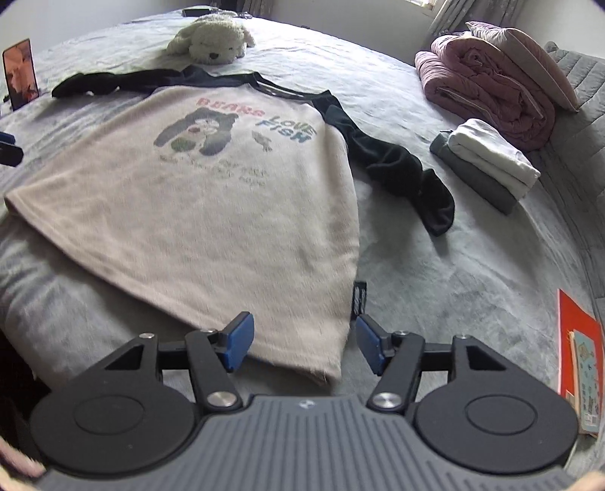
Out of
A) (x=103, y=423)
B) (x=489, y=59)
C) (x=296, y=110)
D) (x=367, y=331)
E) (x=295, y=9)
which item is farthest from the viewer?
(x=295, y=9)

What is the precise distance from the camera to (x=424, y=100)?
0.739 meters

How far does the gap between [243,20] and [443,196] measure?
55.37 inches

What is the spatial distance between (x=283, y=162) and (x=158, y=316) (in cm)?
21.2

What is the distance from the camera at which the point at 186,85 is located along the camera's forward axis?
15.22 inches

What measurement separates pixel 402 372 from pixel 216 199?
0.729 ft

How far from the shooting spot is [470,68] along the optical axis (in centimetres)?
67.4

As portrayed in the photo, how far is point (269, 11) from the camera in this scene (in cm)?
189.2

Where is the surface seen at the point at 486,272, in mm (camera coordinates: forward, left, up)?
(294, -225, -26)

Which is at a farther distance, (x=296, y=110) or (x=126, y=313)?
(x=296, y=110)

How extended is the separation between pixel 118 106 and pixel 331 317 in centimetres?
42.5

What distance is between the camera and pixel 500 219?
39.4 cm

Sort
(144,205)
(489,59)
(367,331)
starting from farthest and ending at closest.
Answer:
(489,59)
(144,205)
(367,331)

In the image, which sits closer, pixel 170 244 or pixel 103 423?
pixel 103 423

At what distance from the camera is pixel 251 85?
44.0cm

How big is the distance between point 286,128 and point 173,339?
1.025 ft

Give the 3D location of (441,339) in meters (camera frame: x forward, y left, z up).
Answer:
(0.219, -0.121, -0.079)

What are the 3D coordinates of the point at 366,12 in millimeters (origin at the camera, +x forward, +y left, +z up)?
(1711, -528, 2037)

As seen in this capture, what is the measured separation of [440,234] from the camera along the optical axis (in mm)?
300

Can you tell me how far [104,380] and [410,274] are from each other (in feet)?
0.836

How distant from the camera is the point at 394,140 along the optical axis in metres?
0.442

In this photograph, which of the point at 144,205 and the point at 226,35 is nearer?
the point at 144,205

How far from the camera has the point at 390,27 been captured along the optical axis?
1736 millimetres
